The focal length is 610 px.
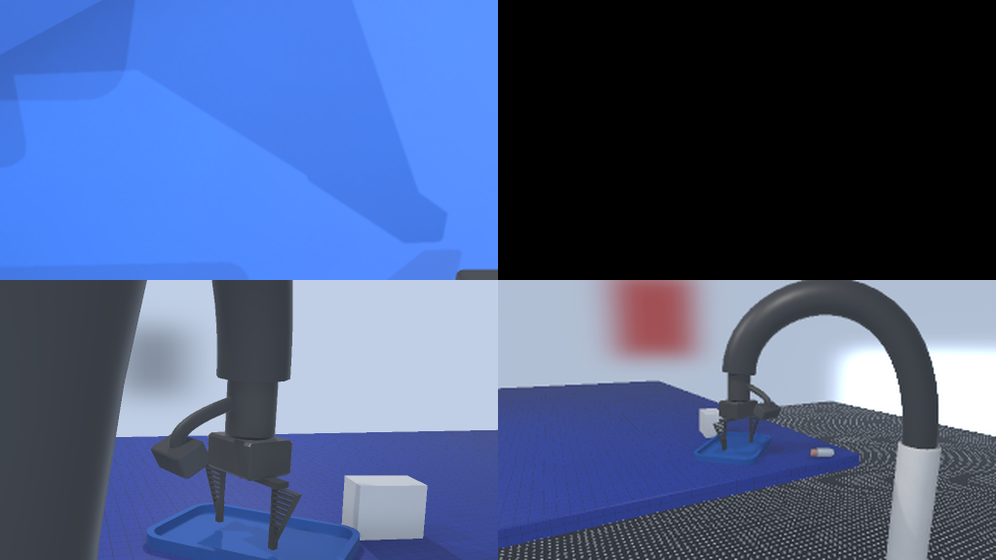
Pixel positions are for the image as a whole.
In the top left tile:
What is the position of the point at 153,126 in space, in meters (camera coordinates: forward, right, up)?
(0.100, -0.016, 0.002)

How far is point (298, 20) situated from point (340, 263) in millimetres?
49

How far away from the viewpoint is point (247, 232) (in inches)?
4.43

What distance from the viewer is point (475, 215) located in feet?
0.376

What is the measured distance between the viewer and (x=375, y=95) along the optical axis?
3.97 inches

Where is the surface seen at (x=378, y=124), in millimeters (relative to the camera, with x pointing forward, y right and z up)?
(104, 21, 3)

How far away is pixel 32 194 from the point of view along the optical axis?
4.13 inches

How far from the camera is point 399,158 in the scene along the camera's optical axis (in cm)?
10.7

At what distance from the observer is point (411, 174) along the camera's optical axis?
0.109 meters

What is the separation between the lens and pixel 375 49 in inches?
3.82

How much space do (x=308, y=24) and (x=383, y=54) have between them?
1.3 cm

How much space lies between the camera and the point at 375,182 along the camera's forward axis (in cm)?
10.9

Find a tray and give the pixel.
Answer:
(245, 141)
